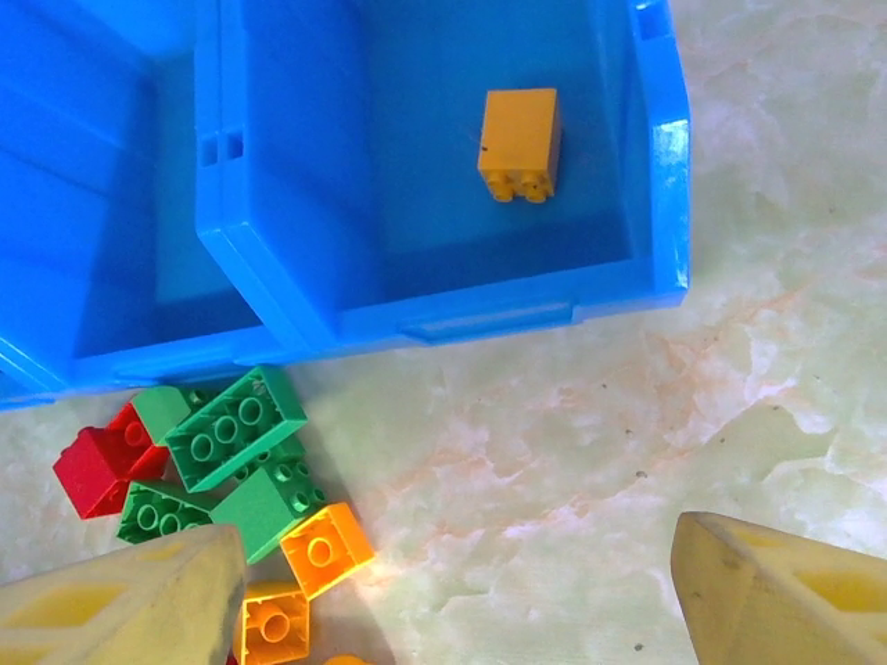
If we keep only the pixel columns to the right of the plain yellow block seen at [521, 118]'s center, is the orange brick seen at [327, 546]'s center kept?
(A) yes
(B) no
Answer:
B
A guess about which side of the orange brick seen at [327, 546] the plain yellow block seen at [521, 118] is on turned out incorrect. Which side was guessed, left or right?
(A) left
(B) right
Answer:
A
